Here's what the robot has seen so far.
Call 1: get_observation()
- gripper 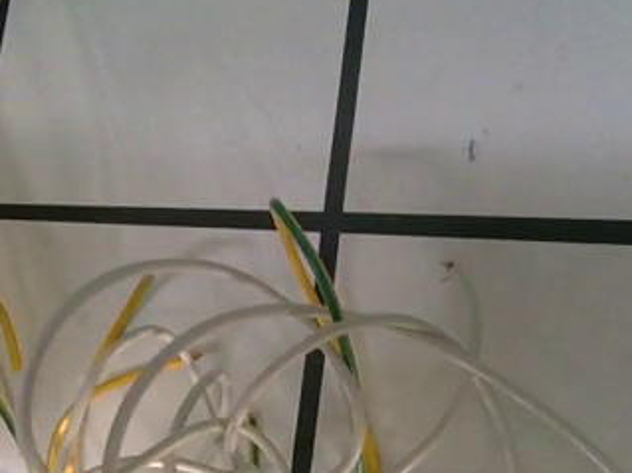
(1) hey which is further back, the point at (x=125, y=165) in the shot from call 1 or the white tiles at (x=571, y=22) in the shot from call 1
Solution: the point at (x=125, y=165) in the shot from call 1
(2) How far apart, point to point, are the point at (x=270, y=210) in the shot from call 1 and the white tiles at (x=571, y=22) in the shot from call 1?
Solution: approximately 2.5in
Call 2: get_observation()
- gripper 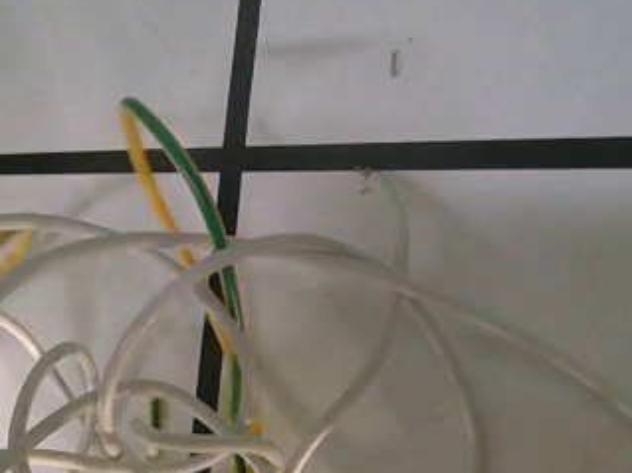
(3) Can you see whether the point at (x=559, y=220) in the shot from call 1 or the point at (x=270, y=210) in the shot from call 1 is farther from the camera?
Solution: the point at (x=270, y=210) in the shot from call 1
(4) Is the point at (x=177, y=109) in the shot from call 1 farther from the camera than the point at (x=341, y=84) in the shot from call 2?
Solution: yes
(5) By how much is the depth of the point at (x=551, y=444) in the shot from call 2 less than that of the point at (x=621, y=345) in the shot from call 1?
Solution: 1.1in
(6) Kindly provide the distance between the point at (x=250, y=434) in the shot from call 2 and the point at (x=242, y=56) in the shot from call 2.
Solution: approximately 2.3in
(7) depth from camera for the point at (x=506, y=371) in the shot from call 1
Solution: approximately 5.1in
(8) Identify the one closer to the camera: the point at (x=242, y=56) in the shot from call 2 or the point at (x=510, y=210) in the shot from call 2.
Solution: the point at (x=510, y=210) in the shot from call 2
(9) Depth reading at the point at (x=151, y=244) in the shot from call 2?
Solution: approximately 4.7in
